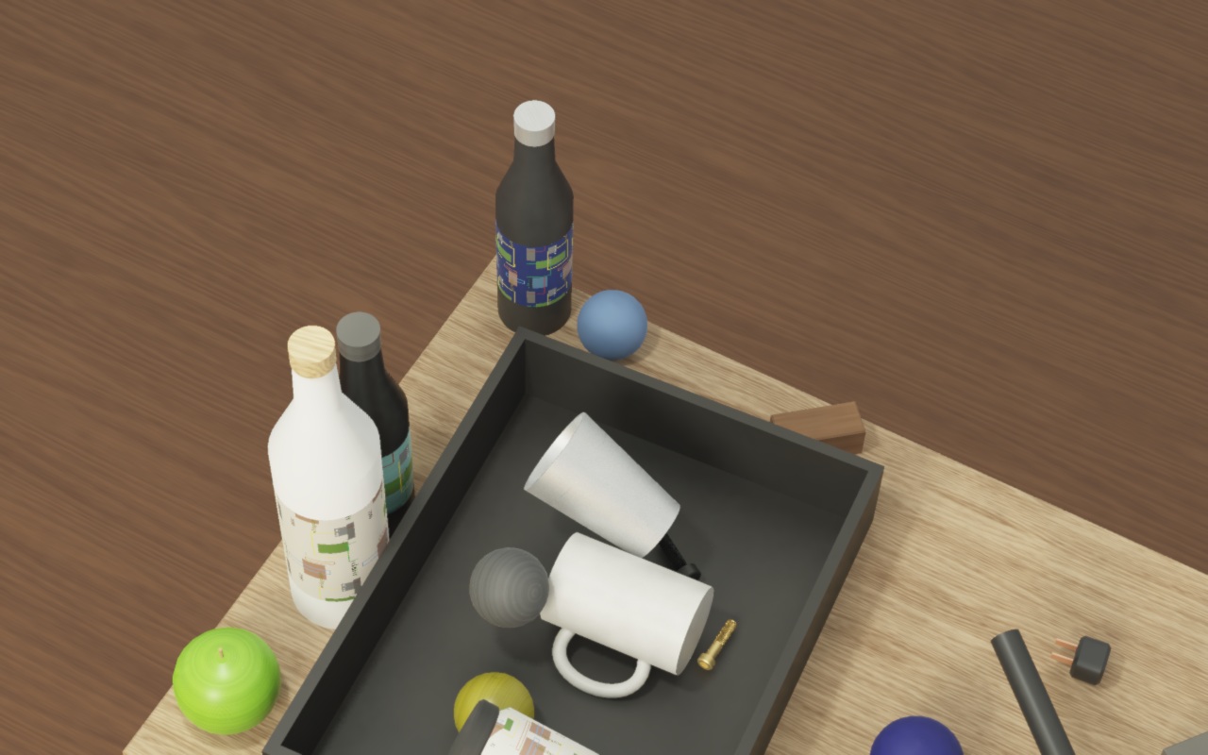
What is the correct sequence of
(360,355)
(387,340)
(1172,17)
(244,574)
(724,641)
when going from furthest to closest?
1. (1172,17)
2. (387,340)
3. (244,574)
4. (724,641)
5. (360,355)

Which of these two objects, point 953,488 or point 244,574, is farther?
point 244,574

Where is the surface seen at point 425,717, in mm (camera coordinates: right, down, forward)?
(-128, 244, 1704)

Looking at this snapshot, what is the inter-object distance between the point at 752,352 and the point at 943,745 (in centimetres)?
146.6

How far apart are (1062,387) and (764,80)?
639 millimetres

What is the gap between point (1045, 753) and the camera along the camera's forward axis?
1.644m

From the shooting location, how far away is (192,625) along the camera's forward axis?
9.238ft

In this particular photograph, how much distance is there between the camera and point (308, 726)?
5.422 feet

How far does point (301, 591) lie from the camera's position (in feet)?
5.651

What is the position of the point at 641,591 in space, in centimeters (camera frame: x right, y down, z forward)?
(2.6, 15.2, 168.4)

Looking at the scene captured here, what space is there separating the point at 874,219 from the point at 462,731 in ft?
5.641

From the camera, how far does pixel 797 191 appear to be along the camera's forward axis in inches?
127.28

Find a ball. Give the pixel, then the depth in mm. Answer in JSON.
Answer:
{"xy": [612, 325], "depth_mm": 1855}

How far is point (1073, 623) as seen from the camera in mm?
1766

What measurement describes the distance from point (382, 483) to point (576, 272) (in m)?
1.508

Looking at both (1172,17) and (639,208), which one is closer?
(639,208)

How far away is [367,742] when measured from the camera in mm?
1692

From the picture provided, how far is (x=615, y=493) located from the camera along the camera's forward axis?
169.8 cm
